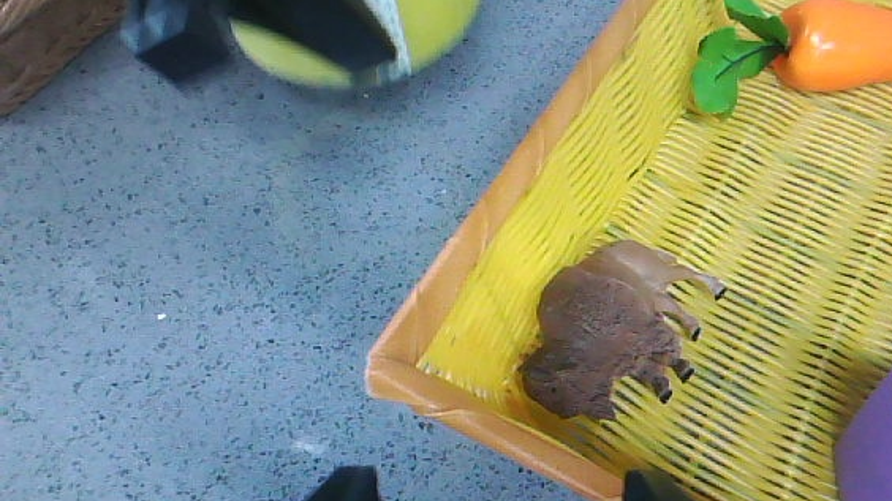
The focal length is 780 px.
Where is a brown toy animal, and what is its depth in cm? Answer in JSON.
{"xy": [603, 308], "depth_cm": 28.1}
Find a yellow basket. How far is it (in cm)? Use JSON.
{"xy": [810, 198], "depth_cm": 36.4}
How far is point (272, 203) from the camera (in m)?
0.35
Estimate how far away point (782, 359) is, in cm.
31.7
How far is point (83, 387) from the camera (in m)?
0.30
